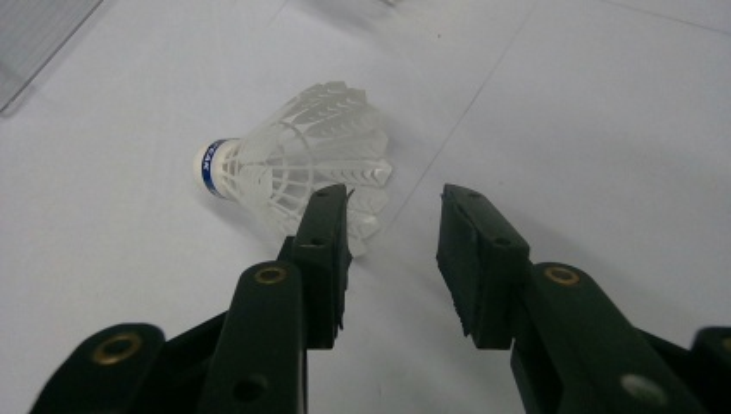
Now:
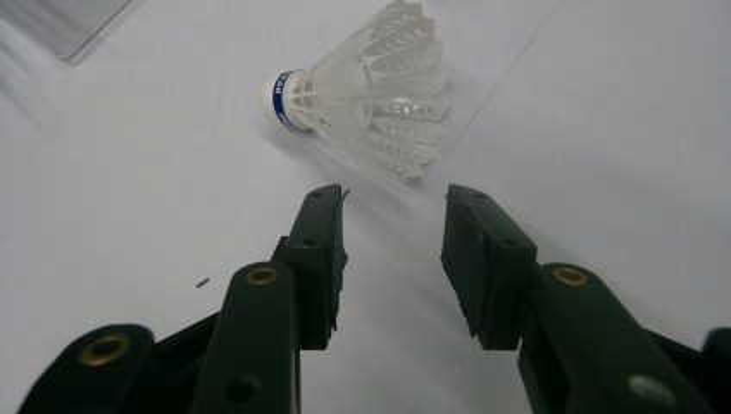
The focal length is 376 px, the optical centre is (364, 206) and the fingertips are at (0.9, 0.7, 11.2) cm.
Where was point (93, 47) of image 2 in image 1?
[27, 97]
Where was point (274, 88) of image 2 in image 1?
[203, 163]
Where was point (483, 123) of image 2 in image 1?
[429, 187]
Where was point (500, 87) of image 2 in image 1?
[447, 146]
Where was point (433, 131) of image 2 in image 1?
[377, 198]
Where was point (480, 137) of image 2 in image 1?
[425, 203]
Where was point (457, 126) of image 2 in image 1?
[402, 192]
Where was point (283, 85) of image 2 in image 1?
[211, 160]
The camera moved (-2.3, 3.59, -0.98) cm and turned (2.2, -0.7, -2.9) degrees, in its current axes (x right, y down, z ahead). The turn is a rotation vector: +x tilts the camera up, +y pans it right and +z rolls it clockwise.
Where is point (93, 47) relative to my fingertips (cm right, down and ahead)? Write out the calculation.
Match in image 1: (27, 97)
Lens distortion: small
Without the rotation = (27, 97) rotated by (-2.2, 0.7, 2.9) degrees = (44, 97)
Parallax in y = 97 - 47 = 50 px
Pixels from centre = 97 - 206 = -109 px
Depth = (focal length * move down - pixels from centre * move ahead) / parallax = (376 * 3.59 - (-109) * (-0.98)) / 50 = (1349.84 - 106.82) / 50 = 1243.02 / 50 = 24.9 cm
Right of the camera ≈ -18.2 cm
Down from the camera ≈ -10.6 cm
Offset = (right, down, depth) - fingertips = (-18.2, -10.6, 24.9) - (0.9, 0.7, 11.2) = (-19.1, -11.3, 13.7) cm
Between the fingers? no
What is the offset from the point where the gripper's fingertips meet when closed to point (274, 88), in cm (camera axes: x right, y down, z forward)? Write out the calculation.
Match in image 1: (203, 163)
Lens distortion: small
Without the rotation = (203, 163) rotated by (-2.2, 0.7, 2.9) degrees = (211, 170)
Parallax in y = 170 - 88 = 82 px
Pixels from centre = 170 - 206 = -36 px
Depth = (focal length * move down - pixels from centre * move ahead) / parallax = (376 * 3.59 - (-36) * (-0.98)) / 82 = (1349.84 - 35.28) / 82 = 1314.56 / 82 = 16.0 cm
Right of the camera = (x - centre x) * depth / focal length = (274 - 364) * 16.0 / 376 = -3.8 cm
Down from the camera = (y - centre y) * depth / focal length = (88 - 206) * 16.0 / 376 = -5.0 cm
Offset = (right, down, depth) - fingertips = (-3.8, -5.0, 16.0) - (0.9, 0.7, 11.2) = (-4.7, -5.7, 4.8) cm
Between the fingers? no
